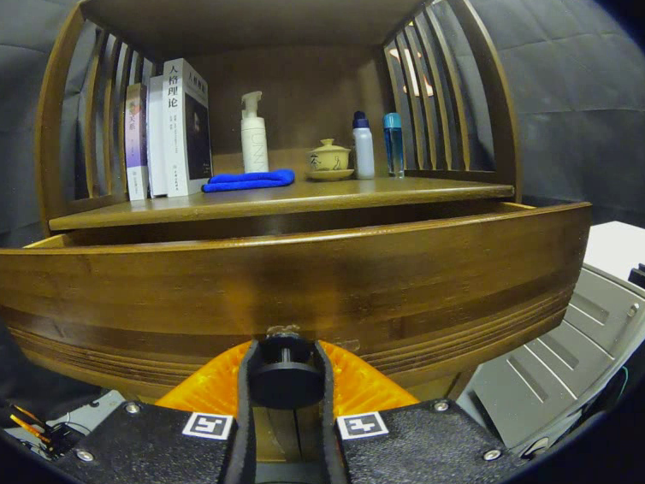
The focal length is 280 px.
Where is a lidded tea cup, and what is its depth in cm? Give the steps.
Position in the image: (329, 159)
Endpoints: (307, 159), (349, 159)
Apparent size = 349 - 307 = 42 px
True size ≈ 7.1 cm
Distance from the camera = focal length * true size / apparent size = 280 * 7.1 / 42 = 47.3 cm
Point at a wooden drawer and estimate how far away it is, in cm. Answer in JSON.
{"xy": [278, 283], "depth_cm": 14.1}
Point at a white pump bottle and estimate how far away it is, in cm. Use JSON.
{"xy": [253, 133], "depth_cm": 44.9}
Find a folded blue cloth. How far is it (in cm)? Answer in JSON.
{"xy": [249, 180], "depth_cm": 42.4}
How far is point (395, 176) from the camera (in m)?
0.49
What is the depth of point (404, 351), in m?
0.15
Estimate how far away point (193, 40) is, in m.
0.43
